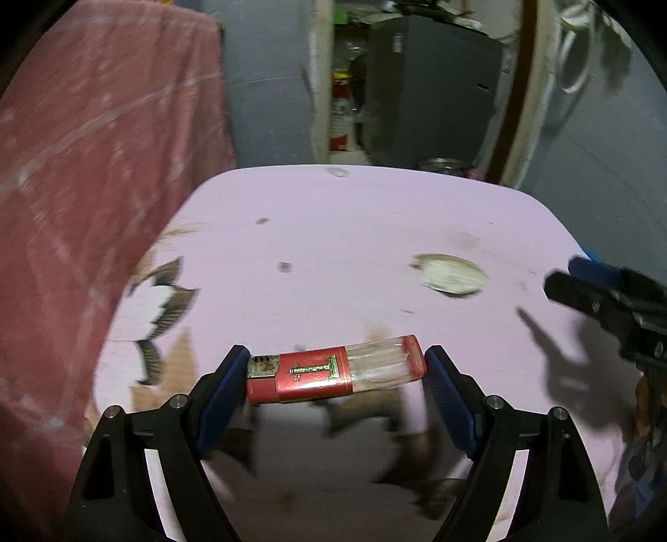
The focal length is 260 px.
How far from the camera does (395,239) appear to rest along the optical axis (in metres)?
0.18

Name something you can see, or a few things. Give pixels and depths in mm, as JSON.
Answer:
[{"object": "pink tabletop", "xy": [375, 233], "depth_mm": 186}, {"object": "shell fragment", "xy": [452, 279], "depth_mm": 158}, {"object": "lighter", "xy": [335, 370], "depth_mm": 105}]

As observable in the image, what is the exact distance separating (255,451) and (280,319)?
0.07 meters

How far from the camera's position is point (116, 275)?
15.7 cm

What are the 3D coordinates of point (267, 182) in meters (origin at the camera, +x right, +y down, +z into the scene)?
(-0.067, -0.098, 0.233)

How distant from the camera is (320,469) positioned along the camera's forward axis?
0.08 meters

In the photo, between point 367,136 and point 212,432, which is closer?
point 212,432

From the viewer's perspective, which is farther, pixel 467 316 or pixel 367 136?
pixel 367 136

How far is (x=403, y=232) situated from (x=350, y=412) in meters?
0.14

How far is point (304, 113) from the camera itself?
0.54m

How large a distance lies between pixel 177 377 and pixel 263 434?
54 millimetres

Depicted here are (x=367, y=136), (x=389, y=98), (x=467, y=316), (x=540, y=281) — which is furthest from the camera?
(x=367, y=136)

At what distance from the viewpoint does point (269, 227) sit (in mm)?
186

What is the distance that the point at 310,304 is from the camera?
0.466ft

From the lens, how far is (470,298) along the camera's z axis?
0.486 ft

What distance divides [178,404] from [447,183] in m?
0.30

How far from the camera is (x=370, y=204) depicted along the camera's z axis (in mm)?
212

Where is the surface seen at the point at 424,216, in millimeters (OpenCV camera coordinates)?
(77, -56, 205)
